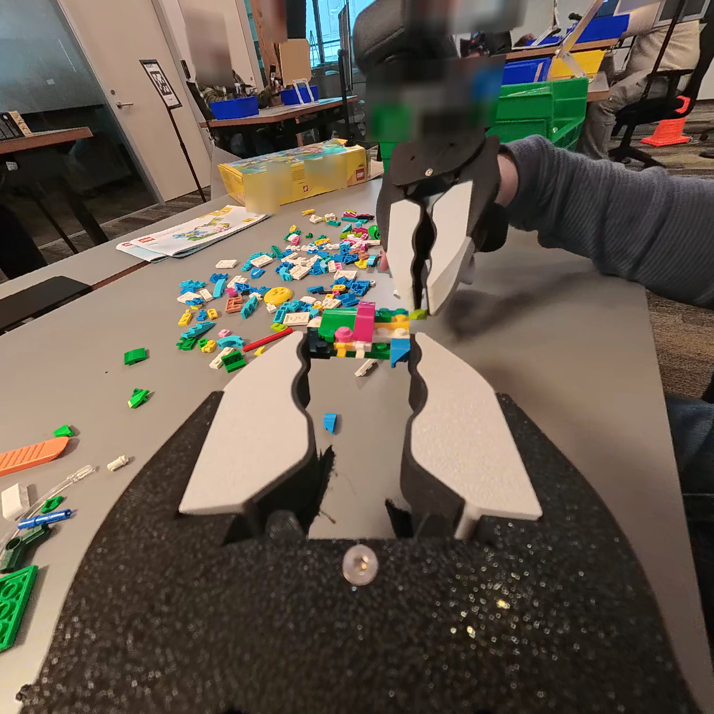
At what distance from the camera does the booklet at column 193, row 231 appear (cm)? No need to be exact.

51 centimeters

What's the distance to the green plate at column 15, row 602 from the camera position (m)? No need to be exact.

0.14 meters

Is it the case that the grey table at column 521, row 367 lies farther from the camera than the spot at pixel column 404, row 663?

yes

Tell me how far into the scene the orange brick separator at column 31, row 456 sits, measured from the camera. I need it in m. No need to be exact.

0.20 meters

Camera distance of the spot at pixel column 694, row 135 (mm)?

3082 millimeters

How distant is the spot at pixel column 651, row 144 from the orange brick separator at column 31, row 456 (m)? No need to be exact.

4.79 meters

